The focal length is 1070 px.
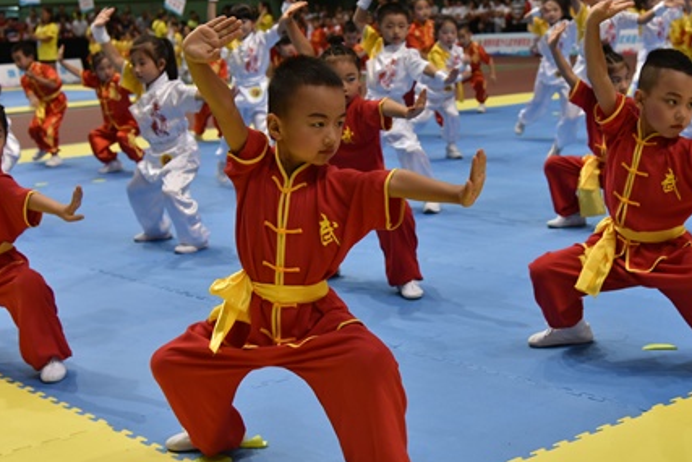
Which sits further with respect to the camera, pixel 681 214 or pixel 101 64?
pixel 101 64

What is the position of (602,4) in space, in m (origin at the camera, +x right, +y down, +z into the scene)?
(1.15, -1.02, 4.78)

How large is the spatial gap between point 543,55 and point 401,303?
7114 mm

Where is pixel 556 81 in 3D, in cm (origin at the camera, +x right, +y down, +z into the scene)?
(248, -176, 1252)

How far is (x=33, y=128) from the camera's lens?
13172 millimetres

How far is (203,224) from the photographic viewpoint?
9226 millimetres

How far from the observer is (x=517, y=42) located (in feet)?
96.8

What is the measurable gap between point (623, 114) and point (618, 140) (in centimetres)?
13

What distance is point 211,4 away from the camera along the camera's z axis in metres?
11.3

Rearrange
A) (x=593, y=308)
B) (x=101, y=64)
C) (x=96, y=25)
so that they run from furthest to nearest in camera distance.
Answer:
(x=101, y=64), (x=96, y=25), (x=593, y=308)

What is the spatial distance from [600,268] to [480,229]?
10.9 feet

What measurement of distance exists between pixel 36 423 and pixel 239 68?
23.4 feet

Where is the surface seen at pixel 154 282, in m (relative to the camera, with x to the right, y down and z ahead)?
(-1.29, 0.35, 7.28)

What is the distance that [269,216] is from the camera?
12.8 ft

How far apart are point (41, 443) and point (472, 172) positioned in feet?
7.45

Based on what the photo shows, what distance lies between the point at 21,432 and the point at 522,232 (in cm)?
454

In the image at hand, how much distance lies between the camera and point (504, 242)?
7883 millimetres

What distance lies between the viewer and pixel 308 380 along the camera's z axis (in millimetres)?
3862

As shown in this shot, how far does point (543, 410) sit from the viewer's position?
14.9ft

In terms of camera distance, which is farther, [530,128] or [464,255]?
[530,128]

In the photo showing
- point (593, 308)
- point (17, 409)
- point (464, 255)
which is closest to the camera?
point (17, 409)

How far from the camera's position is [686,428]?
13.9 ft

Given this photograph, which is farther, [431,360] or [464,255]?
[464,255]
